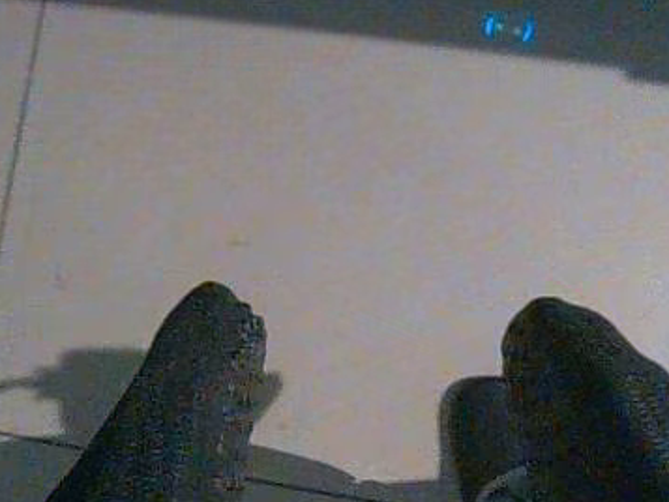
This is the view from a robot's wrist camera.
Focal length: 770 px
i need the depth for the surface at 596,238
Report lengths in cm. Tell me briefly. About 62.3 cm from the camera.
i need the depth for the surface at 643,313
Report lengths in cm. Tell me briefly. About 61.4 cm from the camera.
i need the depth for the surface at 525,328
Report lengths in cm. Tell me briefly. About 10.1 cm from the camera.
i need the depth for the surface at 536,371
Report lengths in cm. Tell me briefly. About 9.3 cm from the camera.
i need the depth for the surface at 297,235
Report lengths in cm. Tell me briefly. About 64.2 cm from the camera.
